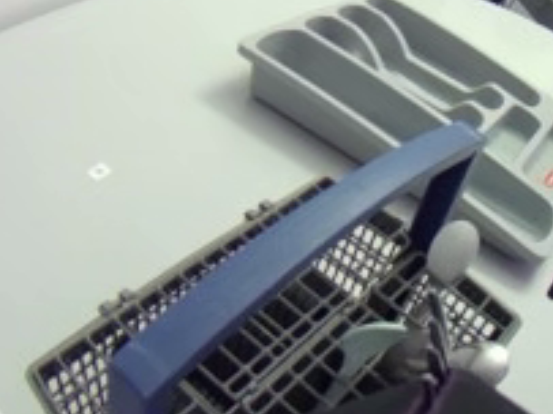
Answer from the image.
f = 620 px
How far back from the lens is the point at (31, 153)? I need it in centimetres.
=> Close to 51 centimeters.
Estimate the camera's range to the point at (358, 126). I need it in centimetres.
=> Approximately 55 centimeters.
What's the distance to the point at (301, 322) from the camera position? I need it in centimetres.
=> 30 centimeters from the camera.
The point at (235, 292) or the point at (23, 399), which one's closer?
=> The point at (235, 292) is nearer the lens.
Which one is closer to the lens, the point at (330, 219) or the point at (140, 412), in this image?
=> The point at (140, 412) is in front.
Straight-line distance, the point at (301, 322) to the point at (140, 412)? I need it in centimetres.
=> Around 14 centimeters, point to point.
